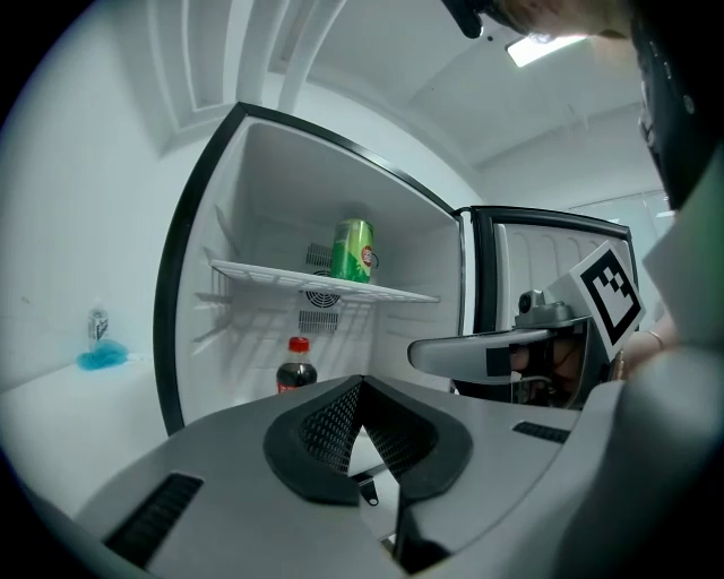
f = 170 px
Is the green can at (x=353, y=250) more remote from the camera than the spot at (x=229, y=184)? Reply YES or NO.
YES.

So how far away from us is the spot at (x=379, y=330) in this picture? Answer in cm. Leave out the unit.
43.1

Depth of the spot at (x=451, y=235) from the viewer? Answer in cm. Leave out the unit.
29.9

